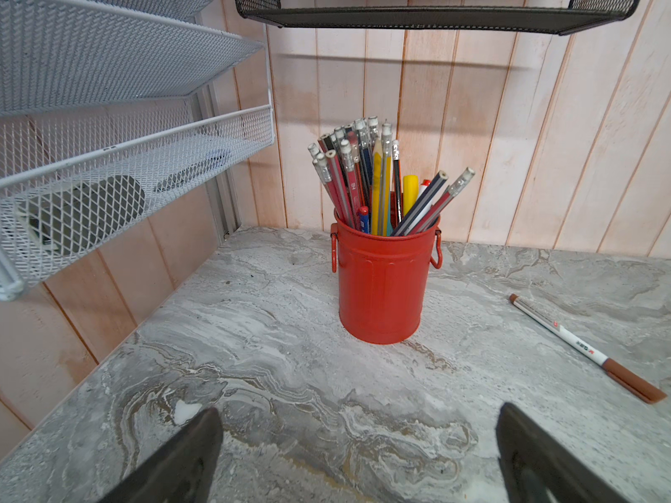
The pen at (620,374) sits 28.1 centimeters from the gripper's fingertips.
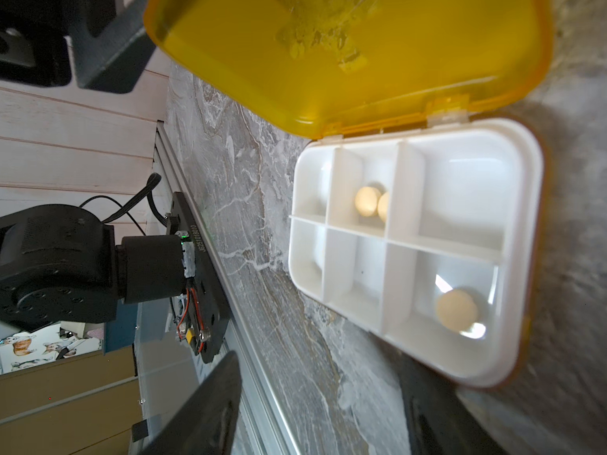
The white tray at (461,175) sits 7.6 centimeters from the gripper's fingertips.
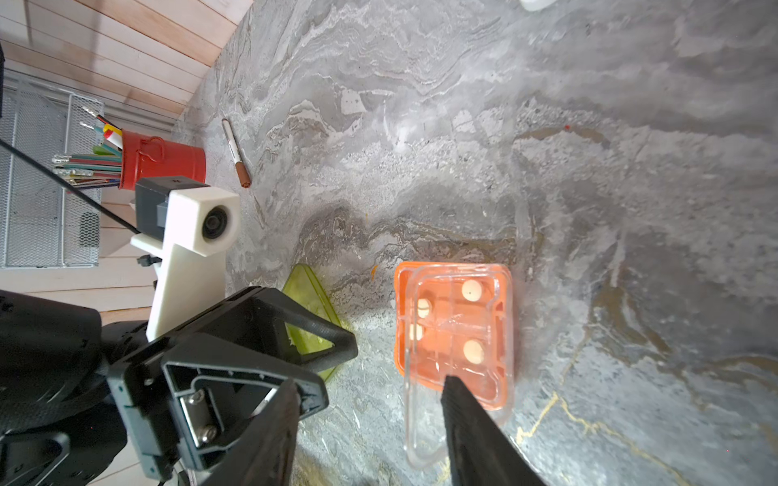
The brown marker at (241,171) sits 35.7 centimeters from the gripper's fingertips.
